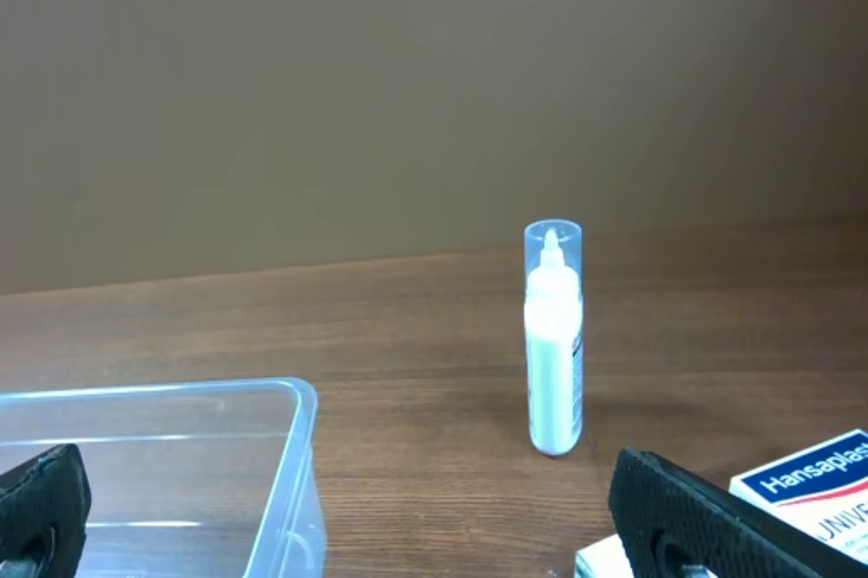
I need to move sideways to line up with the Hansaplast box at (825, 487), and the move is 0.205 meters to the right.
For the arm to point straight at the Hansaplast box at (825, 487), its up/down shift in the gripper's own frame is 0.116 meters down.
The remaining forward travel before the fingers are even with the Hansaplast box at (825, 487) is 0.110 meters.
